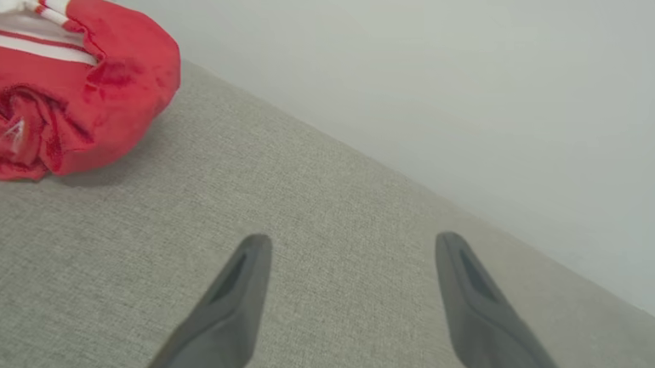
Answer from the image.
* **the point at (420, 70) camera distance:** 59.9 centimetres.
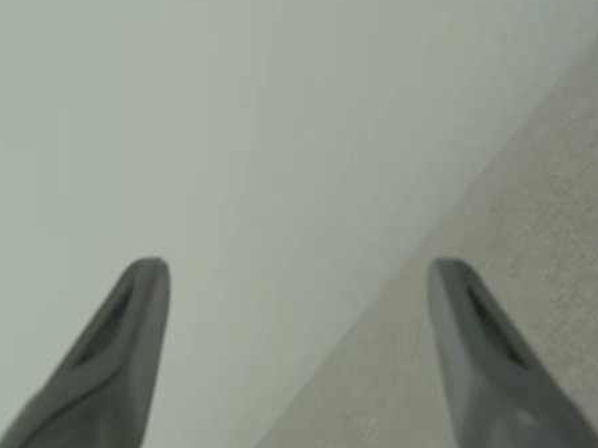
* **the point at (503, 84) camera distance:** 61.6 centimetres.
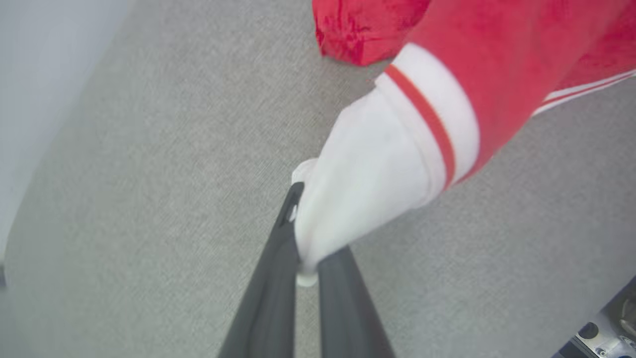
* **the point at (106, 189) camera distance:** 24.0 centimetres.
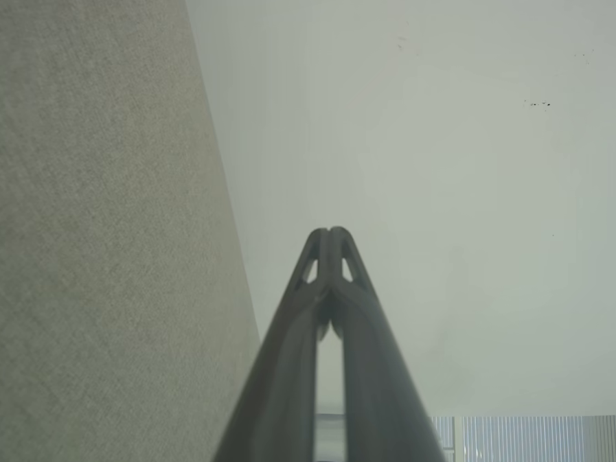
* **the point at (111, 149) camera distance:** 19.7 centimetres.
